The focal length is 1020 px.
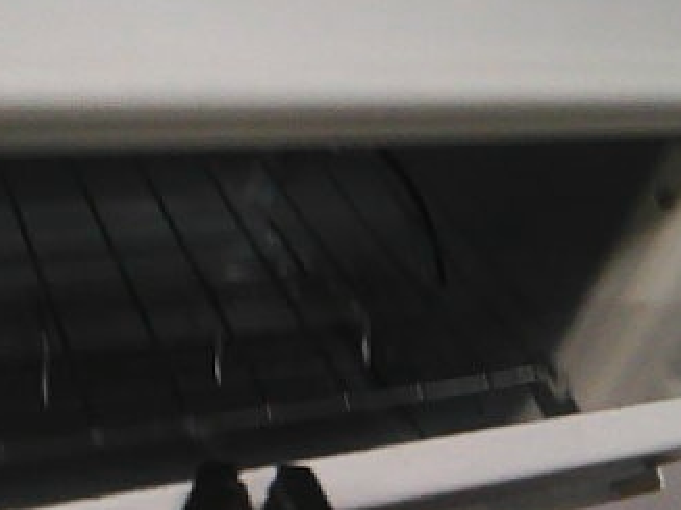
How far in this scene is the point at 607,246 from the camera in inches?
11.55

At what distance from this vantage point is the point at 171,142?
0.547ft

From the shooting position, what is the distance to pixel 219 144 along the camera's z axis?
6.77 inches

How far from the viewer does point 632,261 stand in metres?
0.28

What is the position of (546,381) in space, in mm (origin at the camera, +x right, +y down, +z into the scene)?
(63, 39, 322)

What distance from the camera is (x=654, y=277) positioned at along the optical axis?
0.28 metres

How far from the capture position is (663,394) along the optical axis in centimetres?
29.3

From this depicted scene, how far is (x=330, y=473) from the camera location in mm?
171

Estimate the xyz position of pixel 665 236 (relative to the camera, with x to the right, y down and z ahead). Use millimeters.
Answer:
(82, -5, 271)

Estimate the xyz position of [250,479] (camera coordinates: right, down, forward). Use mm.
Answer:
(-10, 25, 114)

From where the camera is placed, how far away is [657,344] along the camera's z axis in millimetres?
284

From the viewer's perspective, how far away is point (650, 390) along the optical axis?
293mm
